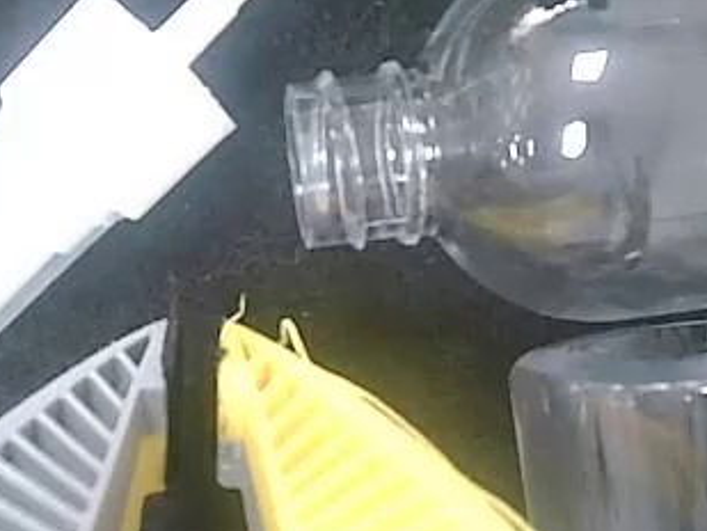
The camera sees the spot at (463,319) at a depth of 143 mm.
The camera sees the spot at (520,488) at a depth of 142 mm.
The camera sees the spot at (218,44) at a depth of 140 mm.
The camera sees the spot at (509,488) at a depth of 142 mm.
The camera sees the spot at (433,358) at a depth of 142 mm.
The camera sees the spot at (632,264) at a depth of 112 mm.
